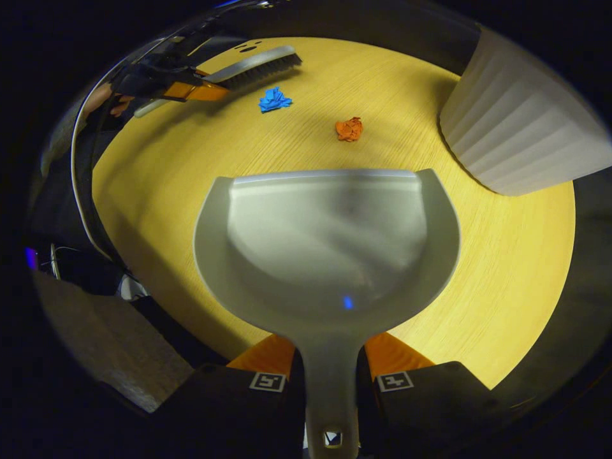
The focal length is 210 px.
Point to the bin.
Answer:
(519, 134)

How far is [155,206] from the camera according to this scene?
25.7 cm

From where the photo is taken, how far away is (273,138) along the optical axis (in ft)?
0.800

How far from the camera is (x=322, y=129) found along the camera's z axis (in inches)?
9.29

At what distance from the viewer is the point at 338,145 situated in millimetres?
229

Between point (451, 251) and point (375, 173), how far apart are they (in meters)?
0.100

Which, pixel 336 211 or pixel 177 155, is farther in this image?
pixel 177 155

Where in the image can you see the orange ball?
(349, 129)

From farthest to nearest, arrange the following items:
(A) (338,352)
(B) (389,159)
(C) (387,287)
(B) (389,159) > (C) (387,287) > (A) (338,352)

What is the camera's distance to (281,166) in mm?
234

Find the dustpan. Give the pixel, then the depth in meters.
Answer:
(328, 242), 0.170 meters

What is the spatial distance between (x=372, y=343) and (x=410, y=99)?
35.9 centimetres

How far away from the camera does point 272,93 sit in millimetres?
220

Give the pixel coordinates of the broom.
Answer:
(255, 67)

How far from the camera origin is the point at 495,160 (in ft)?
0.435

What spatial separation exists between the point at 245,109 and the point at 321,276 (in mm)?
302

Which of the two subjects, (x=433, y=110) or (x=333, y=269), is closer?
(x=333, y=269)

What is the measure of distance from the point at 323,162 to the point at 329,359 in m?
0.218

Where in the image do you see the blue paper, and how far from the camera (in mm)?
(274, 100), 234 mm

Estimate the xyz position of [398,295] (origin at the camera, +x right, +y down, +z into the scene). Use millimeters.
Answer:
(70, 57, 136)

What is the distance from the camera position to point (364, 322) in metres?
0.121

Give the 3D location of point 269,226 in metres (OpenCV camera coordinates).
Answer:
(-0.033, -0.003, 0.182)
